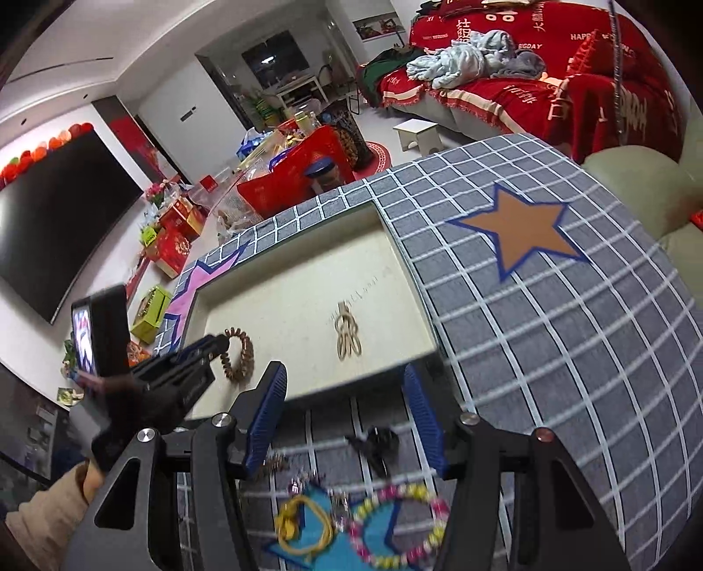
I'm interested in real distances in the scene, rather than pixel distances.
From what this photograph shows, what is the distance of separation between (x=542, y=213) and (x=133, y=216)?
3185 mm

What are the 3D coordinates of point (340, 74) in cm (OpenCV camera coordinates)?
(-7.8, -447.5, 398.0)

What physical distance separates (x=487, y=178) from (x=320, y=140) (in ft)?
1.887

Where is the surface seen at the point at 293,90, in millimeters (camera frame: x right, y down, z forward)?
(-1018, -4229, 4176)

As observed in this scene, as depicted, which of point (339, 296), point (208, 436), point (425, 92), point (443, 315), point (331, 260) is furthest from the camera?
point (425, 92)

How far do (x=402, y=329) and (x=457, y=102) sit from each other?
134.6cm

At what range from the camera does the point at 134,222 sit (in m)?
2.106

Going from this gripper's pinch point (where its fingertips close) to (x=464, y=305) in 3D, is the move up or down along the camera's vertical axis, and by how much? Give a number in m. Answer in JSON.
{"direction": "up", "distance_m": 0.032}

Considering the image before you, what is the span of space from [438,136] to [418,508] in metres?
1.779

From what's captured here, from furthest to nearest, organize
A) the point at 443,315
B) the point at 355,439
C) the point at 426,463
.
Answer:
the point at 443,315 > the point at 355,439 > the point at 426,463

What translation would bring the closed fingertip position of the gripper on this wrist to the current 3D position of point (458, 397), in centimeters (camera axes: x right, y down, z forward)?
(8.2, 3.4, 4.6)

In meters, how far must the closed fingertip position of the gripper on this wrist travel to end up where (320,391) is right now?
0.068

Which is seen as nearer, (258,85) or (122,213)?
(122,213)

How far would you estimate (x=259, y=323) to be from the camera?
12.14 inches

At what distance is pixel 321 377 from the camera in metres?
0.231

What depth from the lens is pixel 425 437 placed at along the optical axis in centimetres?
8.5

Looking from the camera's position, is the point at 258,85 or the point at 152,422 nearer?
the point at 152,422

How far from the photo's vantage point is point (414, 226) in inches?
11.86

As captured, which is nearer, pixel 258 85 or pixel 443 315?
pixel 443 315

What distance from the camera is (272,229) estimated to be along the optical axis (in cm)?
44.7

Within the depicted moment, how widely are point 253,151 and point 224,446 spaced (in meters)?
1.117

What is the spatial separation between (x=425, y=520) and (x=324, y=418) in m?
0.117

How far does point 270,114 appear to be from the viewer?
4416mm

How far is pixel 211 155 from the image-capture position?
12.382ft

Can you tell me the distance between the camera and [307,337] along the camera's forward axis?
0.265 m

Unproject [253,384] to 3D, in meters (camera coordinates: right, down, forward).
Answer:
(-0.093, 0.087, 0.258)

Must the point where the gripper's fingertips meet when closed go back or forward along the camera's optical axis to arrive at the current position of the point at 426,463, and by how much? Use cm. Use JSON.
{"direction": "forward", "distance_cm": 2.7}
